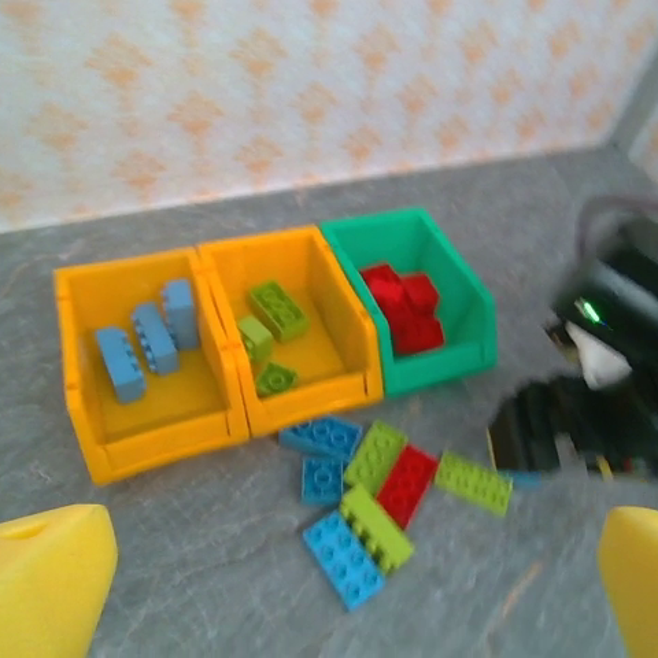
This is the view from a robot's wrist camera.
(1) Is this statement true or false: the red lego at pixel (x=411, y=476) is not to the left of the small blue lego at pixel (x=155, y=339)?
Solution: true
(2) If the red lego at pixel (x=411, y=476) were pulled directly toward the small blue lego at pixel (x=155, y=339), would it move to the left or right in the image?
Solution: left
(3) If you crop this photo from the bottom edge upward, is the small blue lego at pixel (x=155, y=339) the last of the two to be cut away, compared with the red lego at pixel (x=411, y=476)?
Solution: yes
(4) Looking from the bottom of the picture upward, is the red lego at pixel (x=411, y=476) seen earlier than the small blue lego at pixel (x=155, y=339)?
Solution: yes
